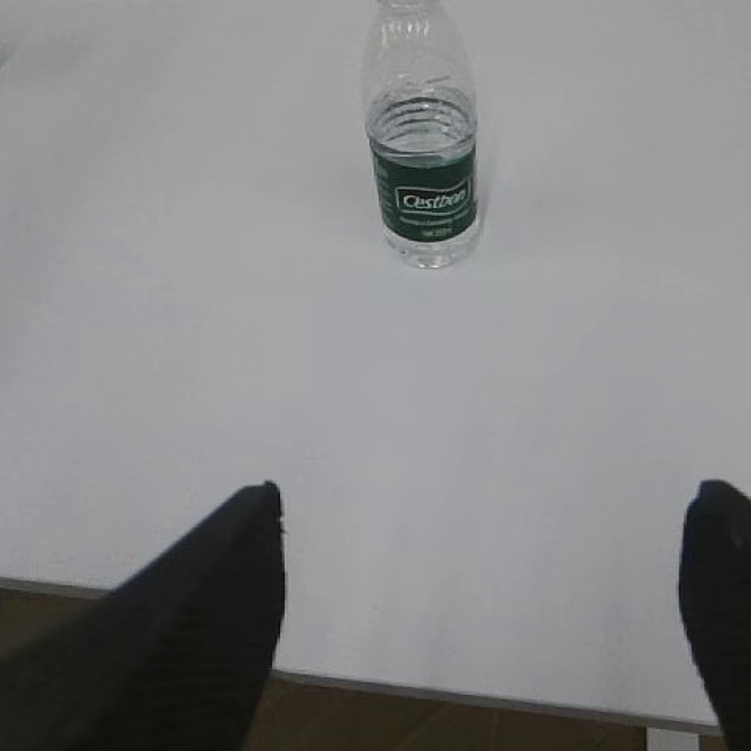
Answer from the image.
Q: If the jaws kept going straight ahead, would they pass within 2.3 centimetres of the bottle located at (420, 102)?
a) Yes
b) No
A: b
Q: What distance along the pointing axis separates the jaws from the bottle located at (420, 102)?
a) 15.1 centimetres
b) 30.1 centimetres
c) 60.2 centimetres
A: b
